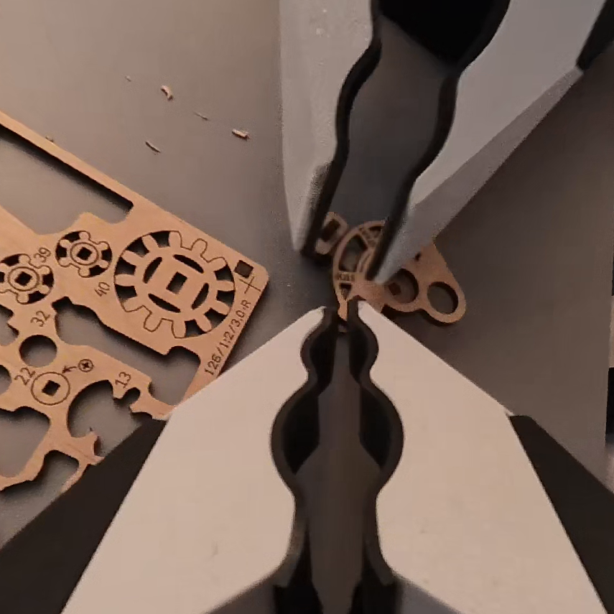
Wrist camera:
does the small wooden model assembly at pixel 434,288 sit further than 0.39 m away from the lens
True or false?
false

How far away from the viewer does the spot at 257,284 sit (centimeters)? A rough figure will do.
16 cm or so.

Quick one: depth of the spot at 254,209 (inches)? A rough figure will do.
7 in or so.

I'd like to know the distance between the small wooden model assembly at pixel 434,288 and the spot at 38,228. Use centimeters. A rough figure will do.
approx 11 cm

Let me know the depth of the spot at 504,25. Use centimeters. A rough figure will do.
I'd estimate 12 cm.

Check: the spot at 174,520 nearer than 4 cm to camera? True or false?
false

